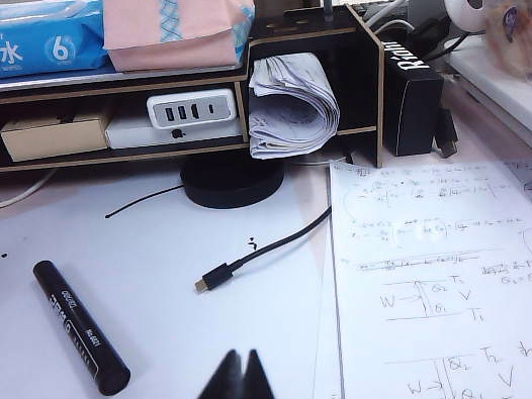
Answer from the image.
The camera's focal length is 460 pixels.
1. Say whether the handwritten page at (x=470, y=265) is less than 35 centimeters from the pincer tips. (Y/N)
Y.
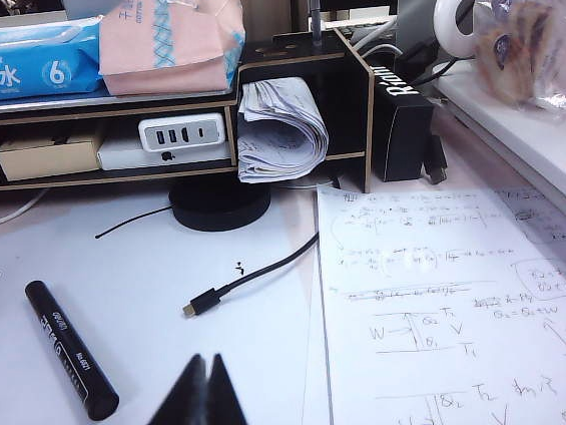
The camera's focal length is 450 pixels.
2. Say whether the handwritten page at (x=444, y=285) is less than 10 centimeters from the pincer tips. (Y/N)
N.
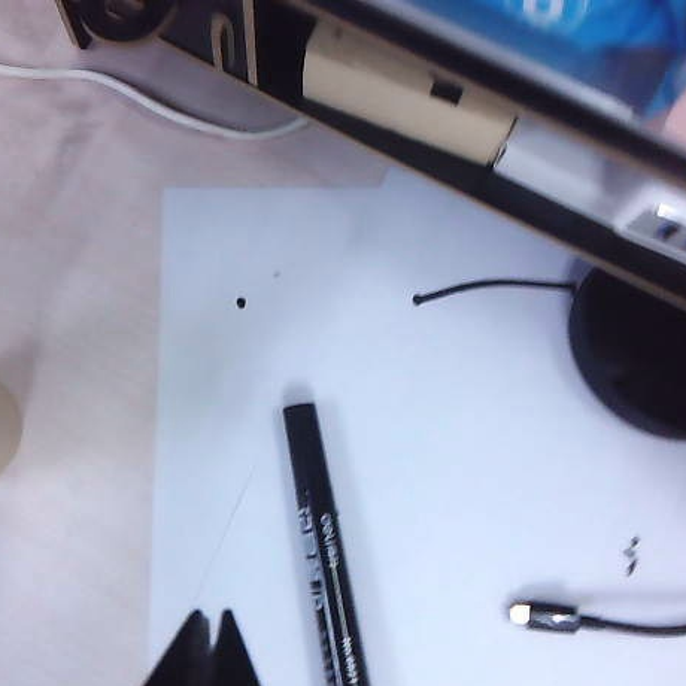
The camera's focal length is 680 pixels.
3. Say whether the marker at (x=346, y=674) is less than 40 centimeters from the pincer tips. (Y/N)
Y.
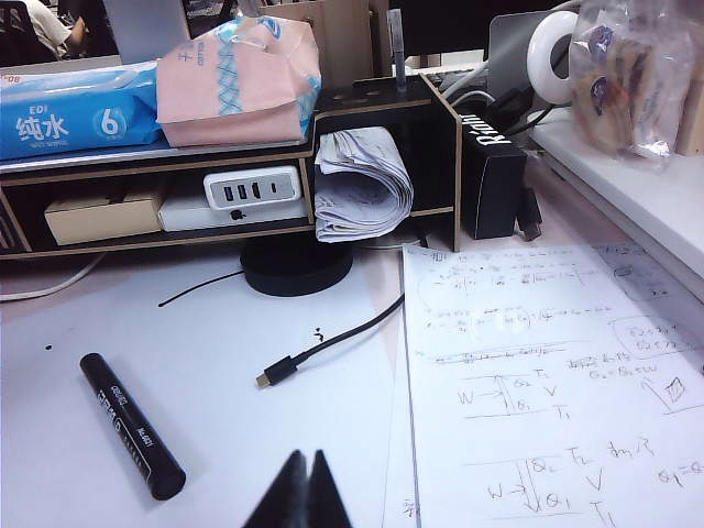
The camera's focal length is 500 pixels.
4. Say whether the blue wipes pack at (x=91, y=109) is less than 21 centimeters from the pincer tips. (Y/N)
N.
